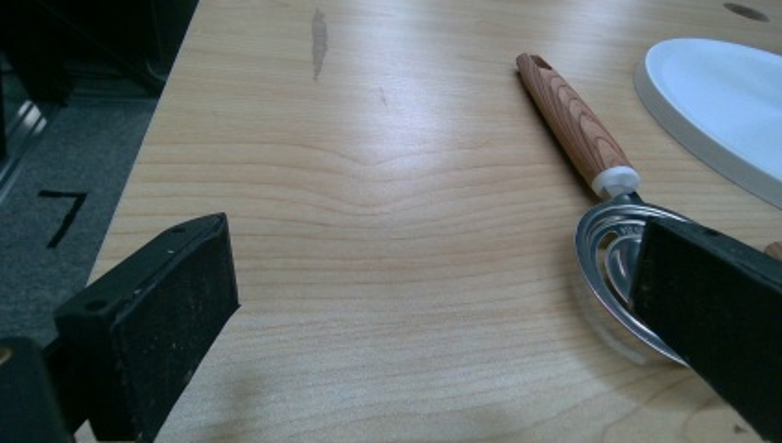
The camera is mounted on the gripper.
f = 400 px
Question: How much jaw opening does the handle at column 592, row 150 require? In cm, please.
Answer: roughly 1.9 cm

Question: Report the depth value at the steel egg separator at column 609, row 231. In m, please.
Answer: 0.157 m from the camera.

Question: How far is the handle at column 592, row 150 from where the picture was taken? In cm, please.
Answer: That's 17.8 cm.

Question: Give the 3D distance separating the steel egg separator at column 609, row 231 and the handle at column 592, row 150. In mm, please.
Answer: The distance is about 42 mm.

